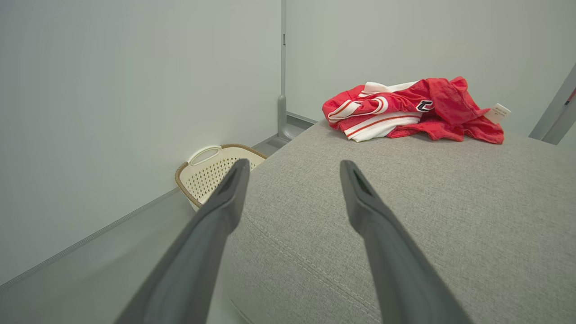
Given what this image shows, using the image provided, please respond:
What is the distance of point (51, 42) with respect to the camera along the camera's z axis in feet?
1.13

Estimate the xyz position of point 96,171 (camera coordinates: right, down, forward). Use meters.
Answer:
(-0.425, 0.037, 0.475)

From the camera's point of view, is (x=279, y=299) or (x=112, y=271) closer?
(x=279, y=299)

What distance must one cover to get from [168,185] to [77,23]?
1.348ft

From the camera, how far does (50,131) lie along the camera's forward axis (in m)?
0.39

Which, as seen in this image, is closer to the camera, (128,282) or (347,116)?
(347,116)

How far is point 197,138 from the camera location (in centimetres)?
63.9

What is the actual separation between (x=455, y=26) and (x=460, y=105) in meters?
0.47

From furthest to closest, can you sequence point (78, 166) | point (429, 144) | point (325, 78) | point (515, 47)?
point (325, 78)
point (515, 47)
point (78, 166)
point (429, 144)

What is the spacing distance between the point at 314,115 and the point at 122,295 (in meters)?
0.92

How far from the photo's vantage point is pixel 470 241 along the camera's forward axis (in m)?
0.22

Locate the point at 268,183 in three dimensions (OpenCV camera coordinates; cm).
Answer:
(-2.6, 4.0, 30.9)

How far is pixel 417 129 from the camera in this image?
367 millimetres

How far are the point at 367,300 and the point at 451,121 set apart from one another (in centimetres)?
31.2

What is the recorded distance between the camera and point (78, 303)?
0.43 m

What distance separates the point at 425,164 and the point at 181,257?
0.34 m

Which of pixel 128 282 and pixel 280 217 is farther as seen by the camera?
pixel 128 282

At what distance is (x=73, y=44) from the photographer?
368 mm

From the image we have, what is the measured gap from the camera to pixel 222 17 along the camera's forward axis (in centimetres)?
56.1

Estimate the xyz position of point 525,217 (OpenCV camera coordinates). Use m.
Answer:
(0.273, 0.071, 0.237)

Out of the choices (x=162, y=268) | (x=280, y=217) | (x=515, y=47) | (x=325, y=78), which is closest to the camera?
(x=162, y=268)

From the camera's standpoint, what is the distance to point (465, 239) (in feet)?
0.73

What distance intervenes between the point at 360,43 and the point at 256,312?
859 millimetres
